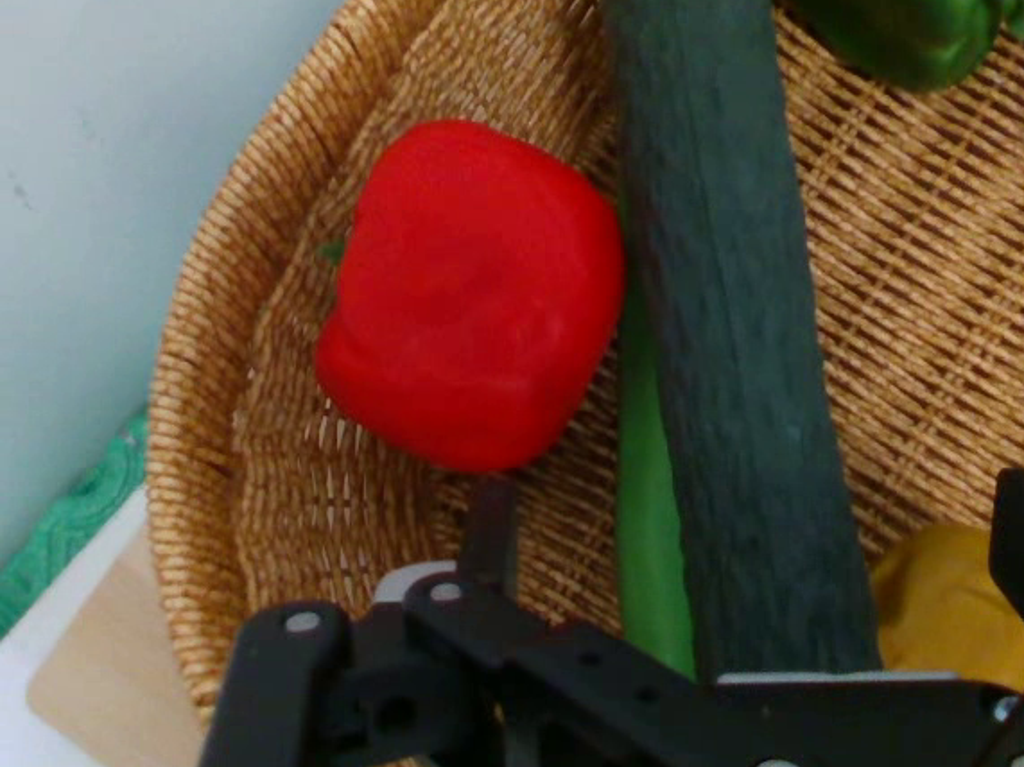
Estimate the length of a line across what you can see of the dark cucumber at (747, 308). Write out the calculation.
Actual size ~ 3.4 cm
Endpoints: (649, 325), (815, 298)
Size in the image = sqrt((815 - 649)**2 + (325 - 298)**2) = 168 px
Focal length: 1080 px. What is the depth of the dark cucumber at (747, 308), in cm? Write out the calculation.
Depth = focal length * actual size / size in the image = 1080 * 3.4 / 168 = 21.9 cm
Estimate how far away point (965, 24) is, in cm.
25.7
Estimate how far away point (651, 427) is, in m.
0.253
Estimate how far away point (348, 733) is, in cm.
12.9
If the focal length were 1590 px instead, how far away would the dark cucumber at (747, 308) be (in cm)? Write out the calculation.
Depth = focal length * actual size / size in the image = 1590 * 3.4 / 168 = 32.2 cm
